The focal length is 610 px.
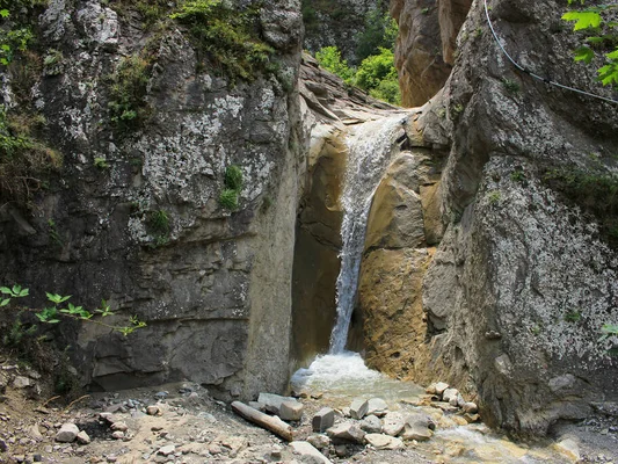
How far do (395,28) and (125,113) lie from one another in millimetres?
27593

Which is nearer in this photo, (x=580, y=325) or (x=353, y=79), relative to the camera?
(x=580, y=325)

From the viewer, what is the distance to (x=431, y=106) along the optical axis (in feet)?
47.6

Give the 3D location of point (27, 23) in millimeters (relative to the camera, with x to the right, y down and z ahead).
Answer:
(-4267, -3153, 9352)

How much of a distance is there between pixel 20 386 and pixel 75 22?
535 cm

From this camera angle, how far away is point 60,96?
8894mm

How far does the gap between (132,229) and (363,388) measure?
4.98 meters

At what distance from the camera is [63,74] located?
8988 millimetres

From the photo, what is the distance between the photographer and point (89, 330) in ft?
27.2

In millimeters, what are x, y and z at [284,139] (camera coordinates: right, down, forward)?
(-388, -1472, 9782)

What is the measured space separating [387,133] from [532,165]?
6.22 m

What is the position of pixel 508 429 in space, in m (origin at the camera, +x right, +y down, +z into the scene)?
(2.81, 2.78, 8.57)

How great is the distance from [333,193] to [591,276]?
7.21 metres

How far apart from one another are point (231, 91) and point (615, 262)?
6.32 metres

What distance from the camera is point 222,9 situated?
9949 mm

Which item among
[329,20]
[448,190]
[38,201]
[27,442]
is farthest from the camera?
[329,20]

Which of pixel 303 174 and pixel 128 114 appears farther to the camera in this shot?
pixel 303 174

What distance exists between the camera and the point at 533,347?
858 cm

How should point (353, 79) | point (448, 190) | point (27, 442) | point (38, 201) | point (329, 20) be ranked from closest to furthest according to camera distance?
point (27, 442) → point (38, 201) → point (448, 190) → point (353, 79) → point (329, 20)

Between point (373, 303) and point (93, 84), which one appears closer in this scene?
point (93, 84)

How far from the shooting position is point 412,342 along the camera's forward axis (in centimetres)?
1198

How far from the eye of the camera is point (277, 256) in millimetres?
10128

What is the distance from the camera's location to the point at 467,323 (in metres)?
9.96
